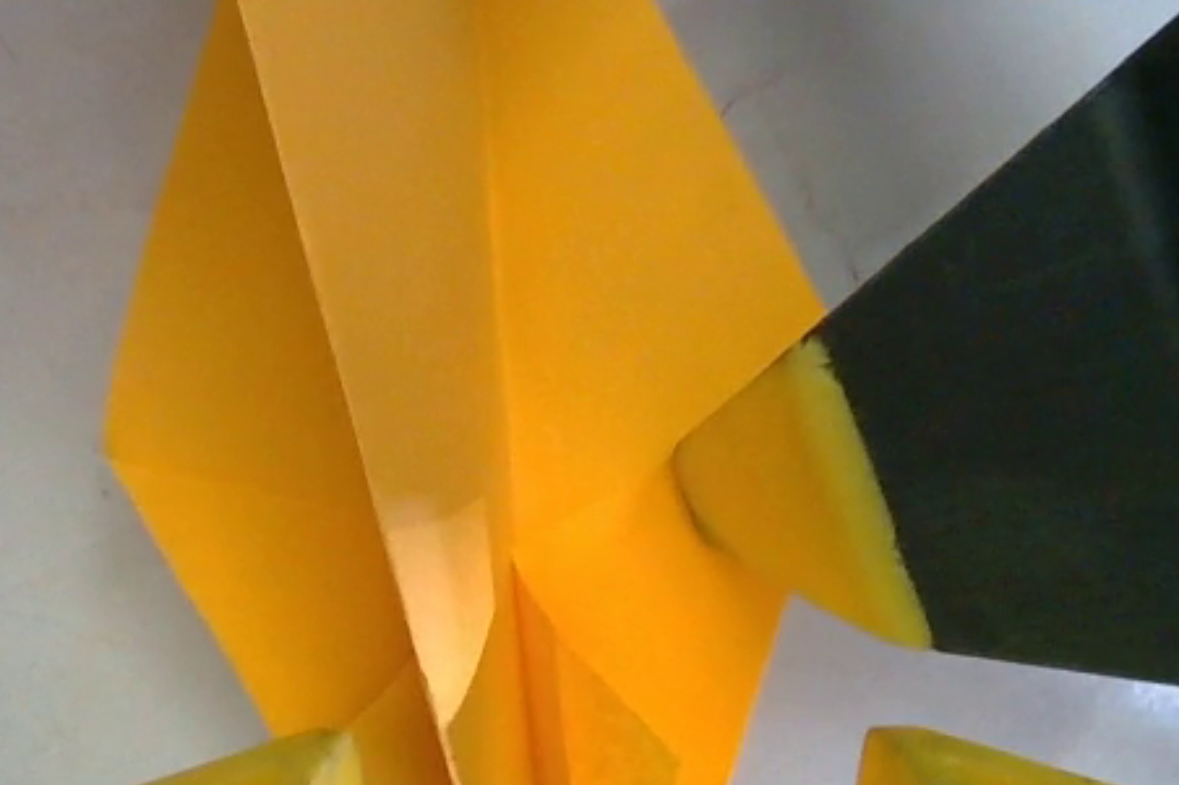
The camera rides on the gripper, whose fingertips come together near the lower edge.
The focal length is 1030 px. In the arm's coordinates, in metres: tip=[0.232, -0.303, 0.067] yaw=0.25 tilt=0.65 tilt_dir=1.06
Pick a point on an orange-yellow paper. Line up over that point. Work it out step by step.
Orange-yellow paper: pixel (468, 256)
Going straight down, the gripper lands at: (470, 686)
Error right in the picture: about 0.004 m
Error up in the picture: about 0.055 m
Picture right, in the arm's axes = (cos(yaw), sin(yaw)) = (cos(0.25), sin(0.25)) = (0.969, 0.247)
Picture up, in the arm's axes = (-sin(yaw), cos(yaw)) = (-0.247, 0.969)
Move = error right * picture right + error up * picture up = 0.004 * (0.969, 0.247) + 0.055 * (-0.247, 0.969) = (-0.010, 0.054) m
Goal = tip + move = (0.232, -0.303) + (-0.010, 0.054) = (0.222, -0.249) m
Length of the move = sqrt((-0.010)^2 + 0.054^2) = 0.055 m
Lined up before the move (within 0.02 m)? 0.055 >= 0.02, so no
